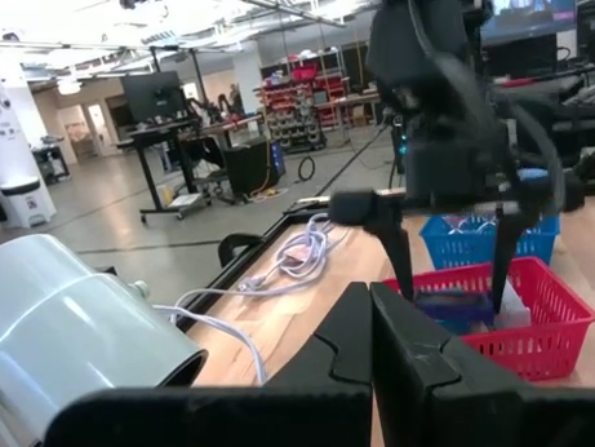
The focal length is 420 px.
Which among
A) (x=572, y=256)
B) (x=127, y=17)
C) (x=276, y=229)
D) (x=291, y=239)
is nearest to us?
(x=572, y=256)

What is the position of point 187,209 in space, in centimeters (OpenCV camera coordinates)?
(-112.3, -14.0, 444.0)

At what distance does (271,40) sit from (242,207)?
212.9cm

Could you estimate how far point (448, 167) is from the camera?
267 mm

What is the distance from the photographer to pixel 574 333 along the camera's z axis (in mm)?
284

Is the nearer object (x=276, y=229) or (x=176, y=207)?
(x=276, y=229)

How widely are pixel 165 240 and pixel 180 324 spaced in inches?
132.84

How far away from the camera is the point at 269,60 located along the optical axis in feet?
16.370

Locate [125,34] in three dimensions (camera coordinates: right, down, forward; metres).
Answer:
(-1.895, -2.102, 4.805)

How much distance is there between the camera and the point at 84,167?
5621mm

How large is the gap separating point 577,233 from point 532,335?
0.306m

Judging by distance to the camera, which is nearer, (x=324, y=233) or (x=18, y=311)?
(x=18, y=311)

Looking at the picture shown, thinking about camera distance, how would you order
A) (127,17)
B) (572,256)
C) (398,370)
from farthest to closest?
(127,17) → (572,256) → (398,370)

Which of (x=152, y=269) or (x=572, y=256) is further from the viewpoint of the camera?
(x=152, y=269)

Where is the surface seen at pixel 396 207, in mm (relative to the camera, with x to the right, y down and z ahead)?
(76, -12, 313)

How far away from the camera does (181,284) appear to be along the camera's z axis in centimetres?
275.7

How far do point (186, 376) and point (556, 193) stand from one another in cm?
29.7

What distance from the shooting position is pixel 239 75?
501.8cm

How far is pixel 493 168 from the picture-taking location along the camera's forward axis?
258 millimetres

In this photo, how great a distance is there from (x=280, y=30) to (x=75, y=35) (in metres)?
2.212

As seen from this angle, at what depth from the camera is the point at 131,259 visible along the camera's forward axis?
343.9 cm

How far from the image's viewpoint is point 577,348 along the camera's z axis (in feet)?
0.948

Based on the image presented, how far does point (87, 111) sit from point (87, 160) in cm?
72.0
